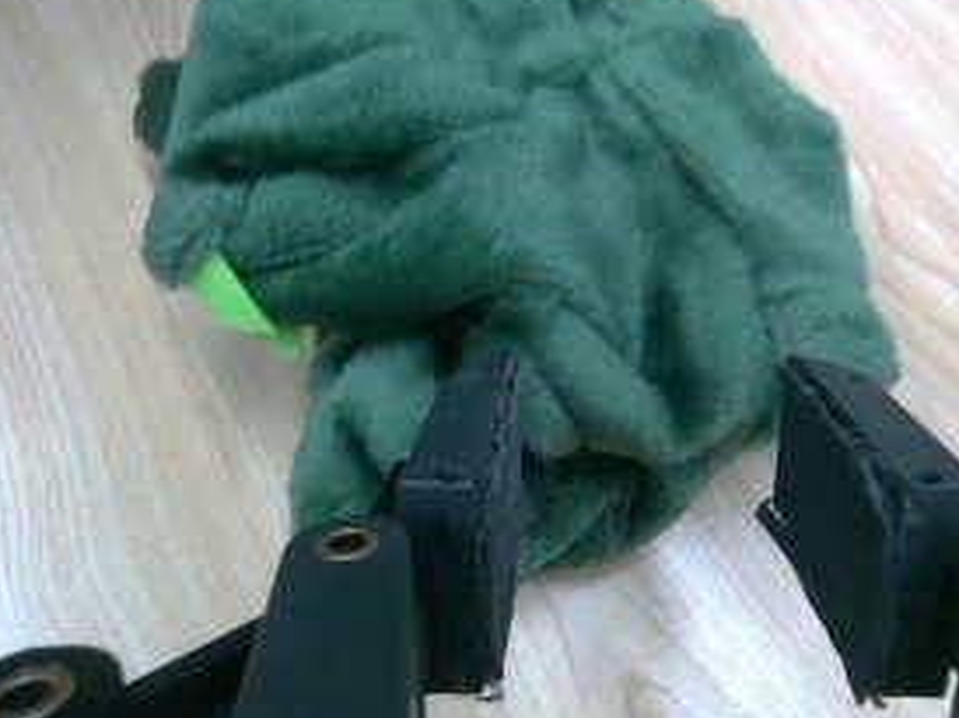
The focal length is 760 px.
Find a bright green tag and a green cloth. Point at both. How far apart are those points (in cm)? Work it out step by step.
Bright green tag: at (232, 302), depth ≈ 13.0 cm
Green cloth: at (547, 211), depth ≈ 12.3 cm
Gap in the image plane ≈ 5.6 cm
Depth gap = 13.0 − 12.3 = 0.7 cm
Distance = √(gap in the image plane² + depth gap²) = √(5.6² + 0.7²) = 5.6 cm
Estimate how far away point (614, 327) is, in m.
0.125
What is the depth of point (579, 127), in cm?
14.0
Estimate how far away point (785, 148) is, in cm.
14.8
